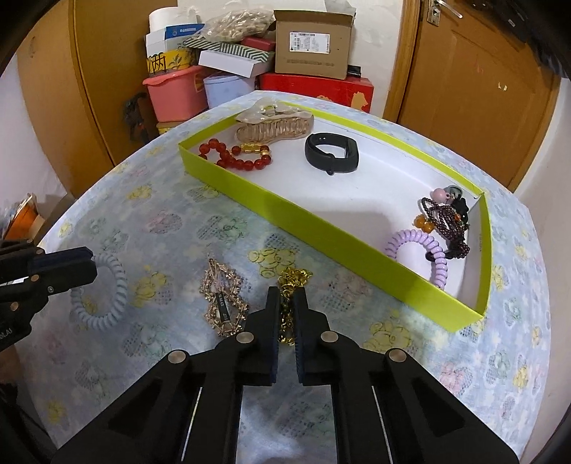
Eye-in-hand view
**How far into the scene is the spot at pixel column 405, row 109, counting from the camera?**
It's roughly 677 millimeters from the lens.

**How far into the scene is the spot at pixel column 463, row 208, counting from the camera?**
It's roughly 161 millimeters from the lens.

**How far into the scene is the spot at pixel column 438, row 304, counting from the camera?**
It's roughly 102 millimeters from the lens.

**How far into the scene is the spot at pixel column 244, row 72, counting from the camera?**
It's roughly 532 millimeters from the lens.

